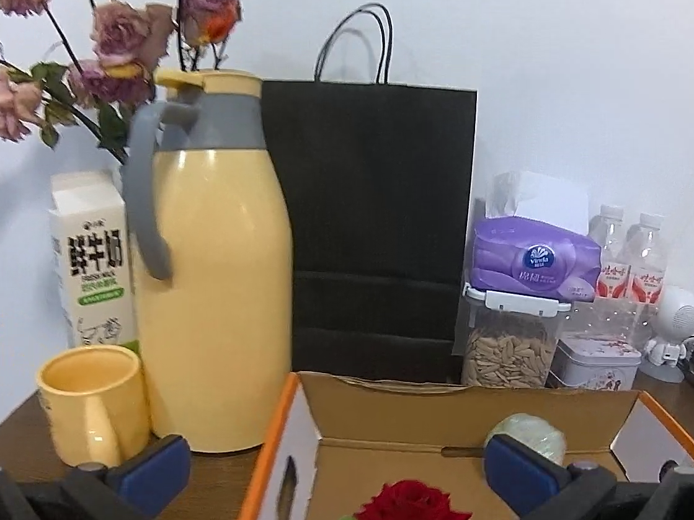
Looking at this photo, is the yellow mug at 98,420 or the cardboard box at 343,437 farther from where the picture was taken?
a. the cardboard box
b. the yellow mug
a. the cardboard box
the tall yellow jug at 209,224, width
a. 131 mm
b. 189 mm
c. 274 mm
a. 131 mm
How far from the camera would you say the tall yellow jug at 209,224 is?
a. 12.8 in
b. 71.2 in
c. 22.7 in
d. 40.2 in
a. 12.8 in
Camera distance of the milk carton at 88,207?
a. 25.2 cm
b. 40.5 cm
b. 40.5 cm
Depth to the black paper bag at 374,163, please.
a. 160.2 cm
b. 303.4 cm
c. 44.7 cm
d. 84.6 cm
c. 44.7 cm
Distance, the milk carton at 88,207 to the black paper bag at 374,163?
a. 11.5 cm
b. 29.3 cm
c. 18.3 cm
b. 29.3 cm
